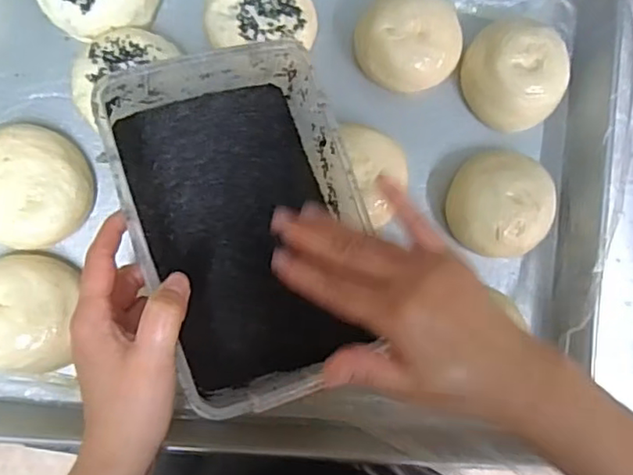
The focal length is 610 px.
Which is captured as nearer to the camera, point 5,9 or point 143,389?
point 143,389

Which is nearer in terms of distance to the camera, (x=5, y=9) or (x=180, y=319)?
(x=180, y=319)

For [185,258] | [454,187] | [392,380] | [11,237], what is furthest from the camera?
[454,187]

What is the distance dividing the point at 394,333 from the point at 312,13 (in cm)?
26.3

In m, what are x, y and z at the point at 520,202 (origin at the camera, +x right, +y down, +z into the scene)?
(0.156, -0.026, 0.466)

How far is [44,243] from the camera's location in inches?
17.59

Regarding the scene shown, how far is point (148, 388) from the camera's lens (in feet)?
1.059

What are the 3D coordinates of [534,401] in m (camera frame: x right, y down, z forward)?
(0.115, 0.086, 0.322)

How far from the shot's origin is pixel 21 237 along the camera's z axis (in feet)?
1.444

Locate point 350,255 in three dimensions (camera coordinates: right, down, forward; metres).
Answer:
(0.019, 0.010, 0.340)

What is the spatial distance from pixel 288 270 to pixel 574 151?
0.937 ft

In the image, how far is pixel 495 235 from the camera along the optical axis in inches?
18.42

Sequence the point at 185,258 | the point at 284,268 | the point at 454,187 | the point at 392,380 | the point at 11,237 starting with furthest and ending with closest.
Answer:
1. the point at 454,187
2. the point at 11,237
3. the point at 185,258
4. the point at 284,268
5. the point at 392,380

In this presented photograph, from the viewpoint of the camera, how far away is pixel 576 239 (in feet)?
1.605

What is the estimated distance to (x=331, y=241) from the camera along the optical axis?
0.346 meters

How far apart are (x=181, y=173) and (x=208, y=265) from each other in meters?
0.062

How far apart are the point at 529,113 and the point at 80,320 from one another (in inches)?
14.44

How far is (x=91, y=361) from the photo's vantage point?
1.103 feet

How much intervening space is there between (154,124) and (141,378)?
0.165 m

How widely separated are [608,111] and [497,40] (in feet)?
0.334

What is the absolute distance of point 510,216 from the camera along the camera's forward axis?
18.30 inches

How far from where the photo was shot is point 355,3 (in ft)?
1.631

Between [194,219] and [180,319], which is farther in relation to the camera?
[194,219]
